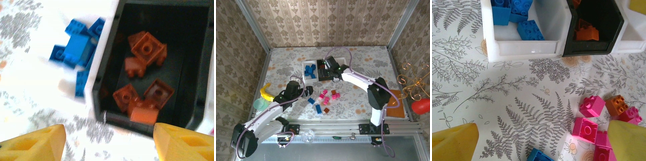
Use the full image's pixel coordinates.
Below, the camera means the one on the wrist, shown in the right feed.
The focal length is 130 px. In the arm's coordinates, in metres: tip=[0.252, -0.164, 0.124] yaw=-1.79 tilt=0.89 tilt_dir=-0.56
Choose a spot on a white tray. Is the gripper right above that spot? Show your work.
White tray: at (632, 42)
Where the gripper would land: (514, 130)
Error right in the picture ≈ 0.245 m
Error up in the picture ≈ 0.182 m
Picture right, in the arm's axes = (cos(yaw), sin(yaw)) = (cos(-1.79), sin(-1.79)) = (-0.217, -0.976)
Picture up, in the arm's axes = (-sin(yaw), cos(yaw)) = (0.976, -0.217)
Move = error right × picture right + error up × picture up = 0.245 × (-0.217, -0.976) + 0.182 × (0.976, -0.217) = (0.124, -0.279) m
New position = tip + move = (0.252, -0.164) + (0.124, -0.279) = (0.376, -0.443) m
Distance to move = √(0.124² + (-0.279)²) = 0.305 m
Lined up (within 0.02 m)? 0.305 ≥ 0.02, so no
